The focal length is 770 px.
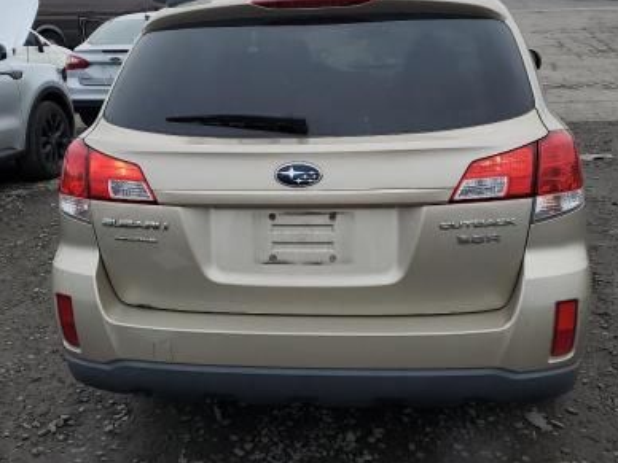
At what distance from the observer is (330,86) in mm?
2604

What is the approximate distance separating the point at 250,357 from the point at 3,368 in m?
1.87

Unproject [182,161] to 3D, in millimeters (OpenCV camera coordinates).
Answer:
(-408, -227, 2492)

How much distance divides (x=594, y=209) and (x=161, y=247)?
4449 millimetres

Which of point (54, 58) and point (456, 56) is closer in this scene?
point (456, 56)

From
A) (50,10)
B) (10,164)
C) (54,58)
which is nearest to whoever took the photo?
(10,164)

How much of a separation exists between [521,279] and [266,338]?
84cm

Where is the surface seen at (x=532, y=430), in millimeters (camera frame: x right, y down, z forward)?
(929, 826, 3142)

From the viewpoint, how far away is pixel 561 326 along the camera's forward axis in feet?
8.02

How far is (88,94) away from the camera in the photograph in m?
9.88

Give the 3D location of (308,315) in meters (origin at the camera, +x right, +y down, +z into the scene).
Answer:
(0.00, 0.27, 2.49)

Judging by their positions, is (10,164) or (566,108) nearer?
(10,164)

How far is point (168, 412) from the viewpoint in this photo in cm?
339

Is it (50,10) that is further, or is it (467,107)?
(50,10)

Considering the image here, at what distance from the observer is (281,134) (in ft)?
8.26

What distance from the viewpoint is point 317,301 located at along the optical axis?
2.48 meters

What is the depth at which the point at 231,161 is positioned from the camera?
8.06 ft

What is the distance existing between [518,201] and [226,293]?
0.98 metres

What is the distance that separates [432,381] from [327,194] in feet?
2.24

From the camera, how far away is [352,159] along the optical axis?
7.82ft

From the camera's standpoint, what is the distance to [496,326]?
2.42 meters

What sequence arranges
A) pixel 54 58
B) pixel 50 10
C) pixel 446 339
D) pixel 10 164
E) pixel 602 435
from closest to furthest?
pixel 446 339 → pixel 602 435 → pixel 10 164 → pixel 54 58 → pixel 50 10

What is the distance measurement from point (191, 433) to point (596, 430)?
5.50 ft
